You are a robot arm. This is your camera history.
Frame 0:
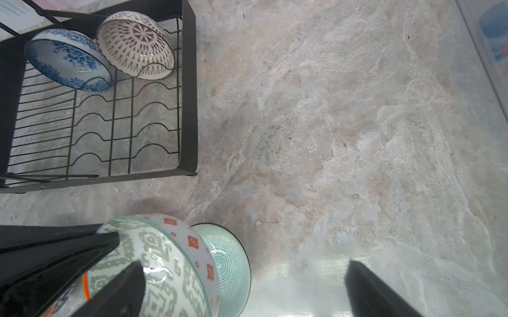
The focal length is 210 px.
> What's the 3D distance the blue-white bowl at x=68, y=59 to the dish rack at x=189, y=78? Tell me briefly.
Just about 25.6 cm.
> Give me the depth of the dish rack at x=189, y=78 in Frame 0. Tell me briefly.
32.4 cm, roughly.
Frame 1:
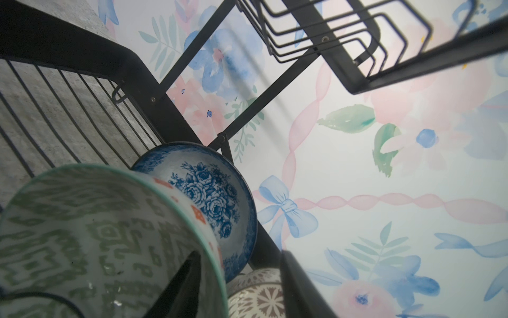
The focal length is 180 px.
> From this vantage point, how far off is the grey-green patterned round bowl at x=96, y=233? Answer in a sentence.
It's 11.9 cm away.
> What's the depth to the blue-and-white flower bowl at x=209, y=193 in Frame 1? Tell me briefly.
Roughly 18.8 cm.
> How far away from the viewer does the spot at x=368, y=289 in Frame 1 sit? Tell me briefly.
37.6 cm or so.
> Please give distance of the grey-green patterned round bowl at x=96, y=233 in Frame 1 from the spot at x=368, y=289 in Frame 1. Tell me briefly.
49.5 cm or so.
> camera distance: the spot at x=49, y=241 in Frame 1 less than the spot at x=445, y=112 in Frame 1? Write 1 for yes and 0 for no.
1
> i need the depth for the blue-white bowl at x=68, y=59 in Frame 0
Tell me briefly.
Around 37.9 cm.
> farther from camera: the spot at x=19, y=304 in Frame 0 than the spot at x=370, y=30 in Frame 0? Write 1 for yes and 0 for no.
0
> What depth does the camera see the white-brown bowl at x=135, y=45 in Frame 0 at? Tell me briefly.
Maybe 36.4 cm.
